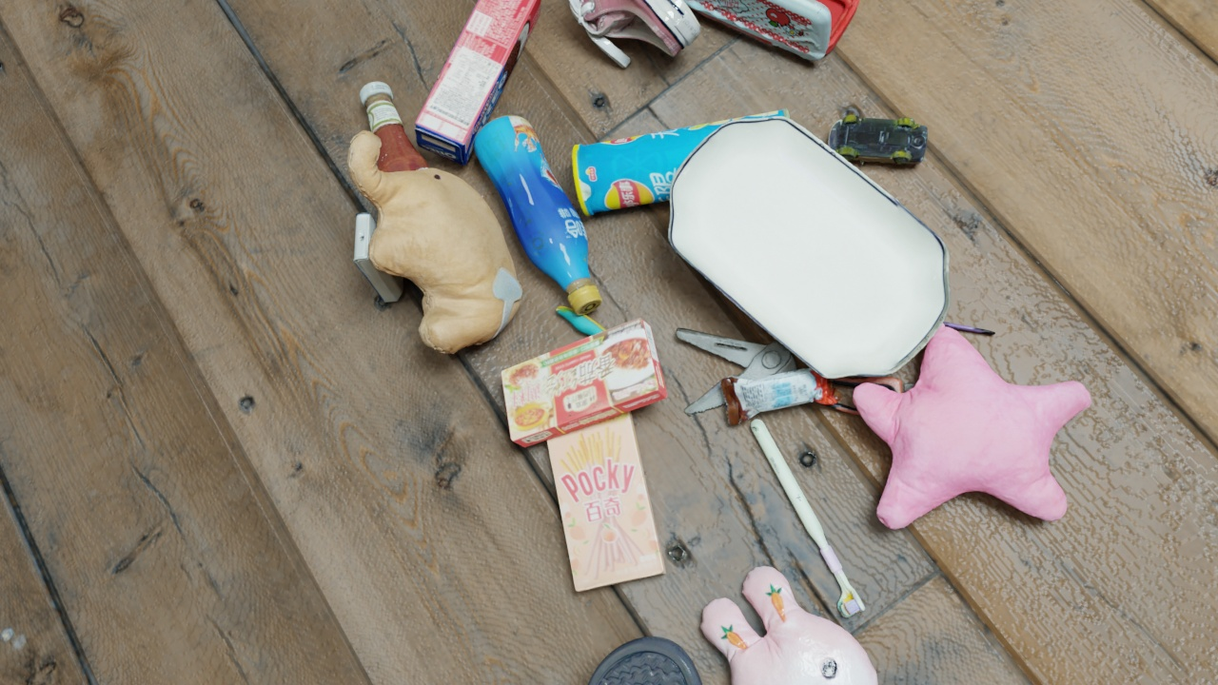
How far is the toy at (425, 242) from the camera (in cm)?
83.1
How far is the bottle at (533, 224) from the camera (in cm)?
87.5
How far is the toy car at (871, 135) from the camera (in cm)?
84.1
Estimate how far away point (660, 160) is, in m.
0.82
